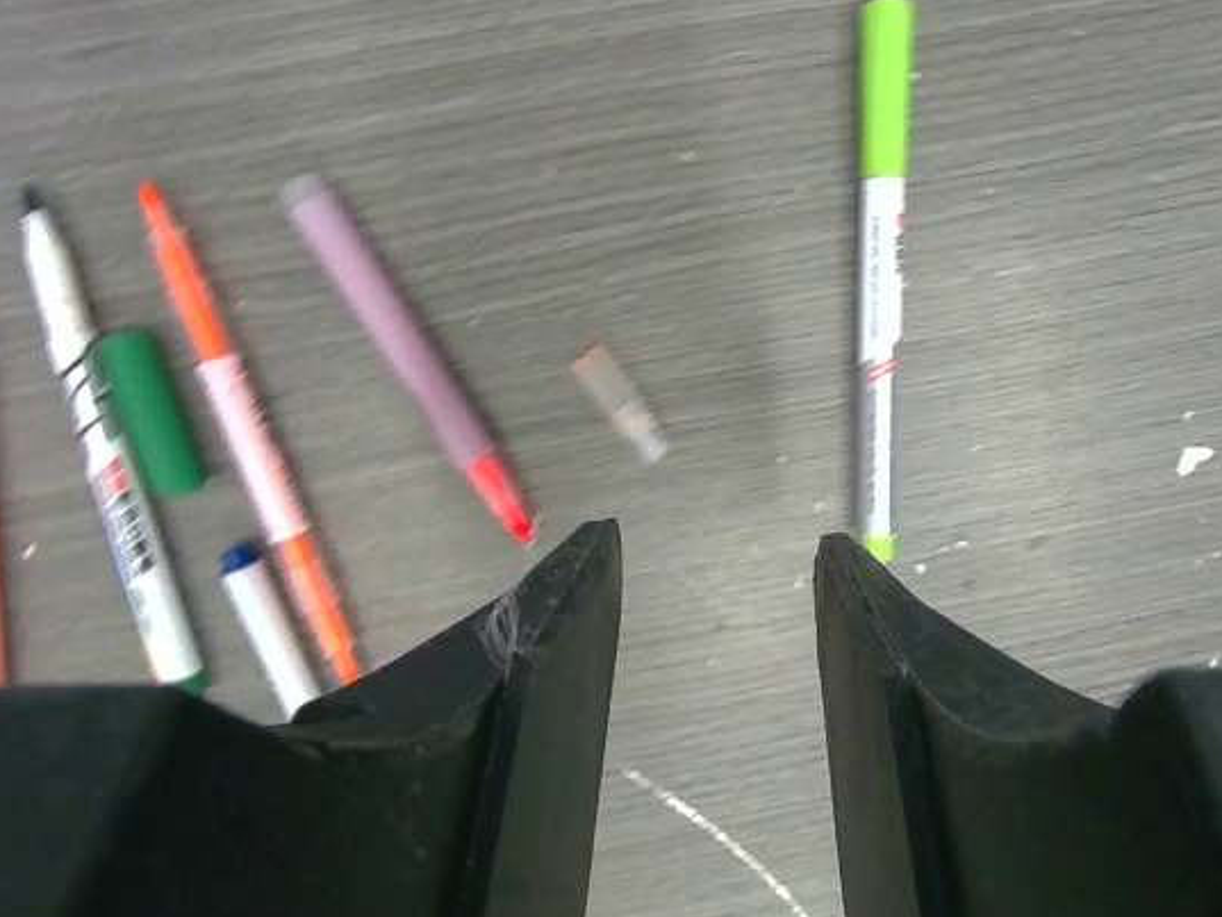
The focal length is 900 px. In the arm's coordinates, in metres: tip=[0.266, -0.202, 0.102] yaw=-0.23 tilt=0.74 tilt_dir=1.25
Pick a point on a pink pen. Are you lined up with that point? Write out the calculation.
Pink pen: at (315, 205)
Going straight down, the gripper lands at: (683, 451)
Error right in the image ≈ -0.089 m
Error up in the image ≈ 0.061 m
Image right, in the arm's axes = (cos(yaw), sin(yaw)) = (cos(-0.23), sin(-0.23)) = (0.974, -0.228)
Image up, in the arm's axes = (-sin(yaw), cos(yaw)) = (0.228, 0.974)
Move = error right × image right + error up × image up = -0.089 × (0.974, -0.228) + 0.061 × (0.228, 0.974) = (-0.073, 0.080) m
Goal = tip + move = (0.266, -0.202) + (-0.073, 0.080) = (0.193, -0.122) m
Length of the move = √((-0.073)² + 0.080²) = 0.108 m
Lined up (within 0.02 m)? 0.108 ≥ 0.02, so no
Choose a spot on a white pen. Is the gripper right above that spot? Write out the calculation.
White pen: at (142, 563)
Going straight down, the gripper lands at: (683, 451)
Error right in the image ≈ -0.138 m
Error up in the image ≈ -0.028 m
Image right, in the arm's axes = (cos(yaw), sin(yaw)) = (cos(-0.23), sin(-0.23)) = (0.974, -0.228)
Image up, in the arm's axes = (-sin(yaw), cos(yaw)) = (0.228, 0.974)
Move = error right × image right + error up × image up = -0.138 × (0.974, -0.228) + (-0.028) × (0.228, 0.974) = (-0.141, 0.004) m
Goal = tip + move = (0.266, -0.202) + (-0.141, 0.004) = (0.125, -0.198) m
Length of the move = √((-0.141)² + 0.004²) = 0.141 m
Lined up (within 0.02 m)? 0.141 ≥ 0.02, so no
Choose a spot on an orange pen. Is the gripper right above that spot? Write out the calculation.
Orange pen: at (269, 483)
Going straight down, the gripper lands at: (683, 451)
Error right in the image ≈ -0.105 m
Error up in the image ≈ -0.007 m
Image right, in the arm's axes = (cos(yaw), sin(yaw)) = (cos(-0.23), sin(-0.23)) = (0.974, -0.228)
Image up, in the arm's axes = (-sin(yaw), cos(yaw)) = (0.228, 0.974)
Move = error right × image right + error up × image up = -0.105 × (0.974, -0.228) + (-0.007) × (0.228, 0.974) = (-0.104, 0.017) m
Goal = tip + move = (0.266, -0.202) + (-0.104, 0.017) = (0.162, -0.185) m
Length of the move = √((-0.104)² + 0.017²) = 0.105 m
Lined up (within 0.02 m)? 0.105 ≥ 0.02, so no
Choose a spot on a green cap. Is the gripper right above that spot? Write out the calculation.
Green cap: at (133, 358)
Going straight down, the gripper lands at: (683, 451)
Error right in the image ≈ -0.136 m
Error up in the image ≈ 0.025 m
Image right, in the arm's axes = (cos(yaw), sin(yaw)) = (cos(-0.23), sin(-0.23)) = (0.974, -0.228)
Image up, in the arm's axes = (-sin(yaw), cos(yaw)) = (0.228, 0.974)
Move = error right × image right + error up × image up = -0.136 × (0.974, -0.228) + 0.025 × (0.228, 0.974) = (-0.127, 0.055) m
Goal = tip + move = (0.266, -0.202) + (-0.127, 0.055) = (0.139, -0.147) m
Length of the move = √((-0.127)² + 0.055²) = 0.138 m
Lined up (within 0.02 m)? 0.138 ≥ 0.02, so no
